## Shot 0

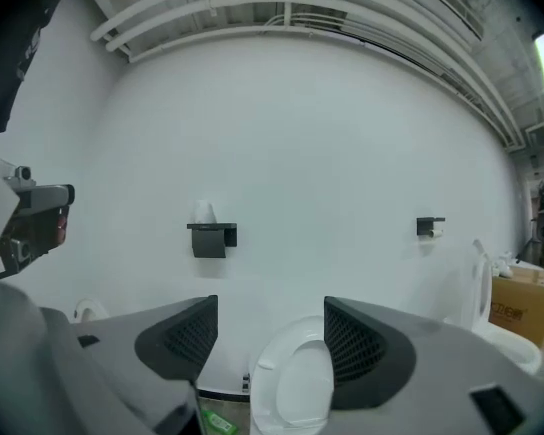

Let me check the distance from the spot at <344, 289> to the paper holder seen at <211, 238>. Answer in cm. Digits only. 64.2
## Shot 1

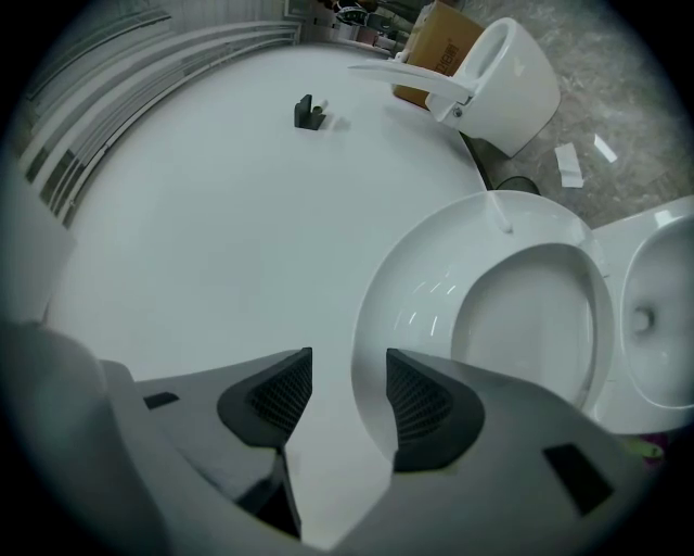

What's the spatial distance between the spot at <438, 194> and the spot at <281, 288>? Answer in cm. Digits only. 68.2
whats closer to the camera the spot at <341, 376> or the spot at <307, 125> spot at <341, 376>
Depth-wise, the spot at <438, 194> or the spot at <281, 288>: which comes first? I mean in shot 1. spot at <281, 288>
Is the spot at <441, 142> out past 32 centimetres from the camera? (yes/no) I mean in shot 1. yes
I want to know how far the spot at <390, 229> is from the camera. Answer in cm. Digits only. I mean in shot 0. 66.2
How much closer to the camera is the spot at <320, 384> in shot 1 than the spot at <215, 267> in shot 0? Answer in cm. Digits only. 29.7
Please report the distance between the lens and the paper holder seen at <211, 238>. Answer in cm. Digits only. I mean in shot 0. 53.9
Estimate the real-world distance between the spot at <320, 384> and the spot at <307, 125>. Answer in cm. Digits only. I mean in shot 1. 92.4
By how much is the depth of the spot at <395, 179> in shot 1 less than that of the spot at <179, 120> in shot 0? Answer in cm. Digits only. 13.4
